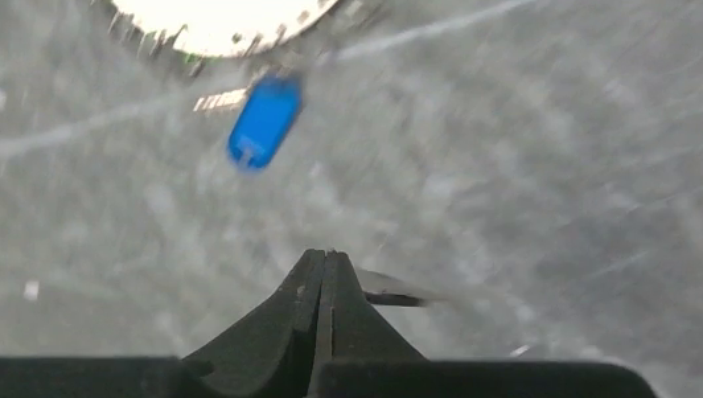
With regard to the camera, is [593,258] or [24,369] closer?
[24,369]

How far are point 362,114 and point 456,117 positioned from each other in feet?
0.14

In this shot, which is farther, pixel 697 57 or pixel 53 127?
pixel 53 127

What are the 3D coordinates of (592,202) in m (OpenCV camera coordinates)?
(0.105, 0.002, 0.251)

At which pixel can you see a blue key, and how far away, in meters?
[262, 120], 0.264 meters

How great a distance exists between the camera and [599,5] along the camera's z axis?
0.23 metres

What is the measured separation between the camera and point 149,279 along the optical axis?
303mm

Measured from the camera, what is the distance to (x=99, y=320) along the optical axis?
1.034 ft

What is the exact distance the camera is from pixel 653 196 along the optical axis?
24.6cm

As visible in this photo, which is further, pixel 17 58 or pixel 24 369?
pixel 17 58

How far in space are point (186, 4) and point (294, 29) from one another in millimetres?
52

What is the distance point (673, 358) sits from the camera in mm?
262

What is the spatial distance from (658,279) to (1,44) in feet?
1.10

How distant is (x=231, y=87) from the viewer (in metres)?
0.27

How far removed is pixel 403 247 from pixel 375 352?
19.1 centimetres

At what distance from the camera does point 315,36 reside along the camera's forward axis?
254mm

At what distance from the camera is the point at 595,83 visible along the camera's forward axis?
239mm

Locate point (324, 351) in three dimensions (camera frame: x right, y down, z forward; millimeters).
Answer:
(-4, 22, 84)
